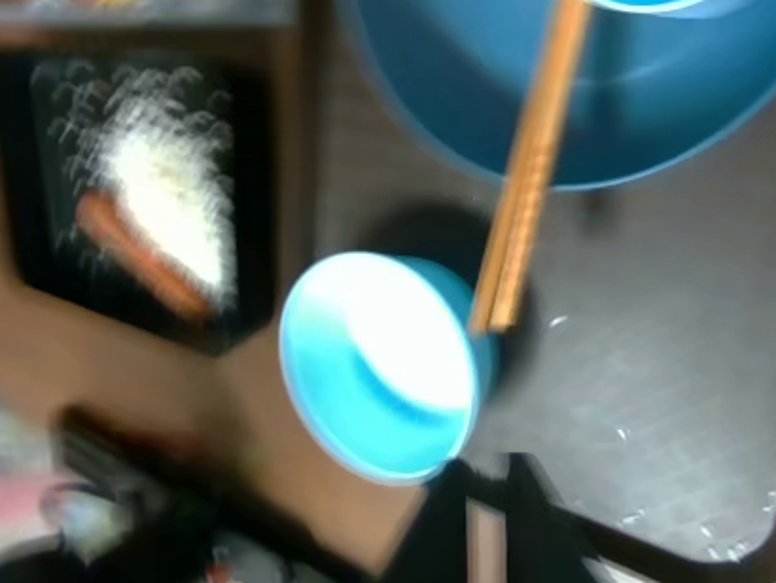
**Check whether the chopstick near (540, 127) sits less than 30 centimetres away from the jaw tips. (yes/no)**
Yes.

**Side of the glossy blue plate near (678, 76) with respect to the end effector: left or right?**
Right.

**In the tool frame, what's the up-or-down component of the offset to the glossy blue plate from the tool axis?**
Up: 4.4 centimetres.

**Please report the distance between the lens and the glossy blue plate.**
24.6 centimetres.

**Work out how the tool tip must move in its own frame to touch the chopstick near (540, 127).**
Right: 2.4 centimetres, up: 2.8 centimetres and forward: 16.5 centimetres.

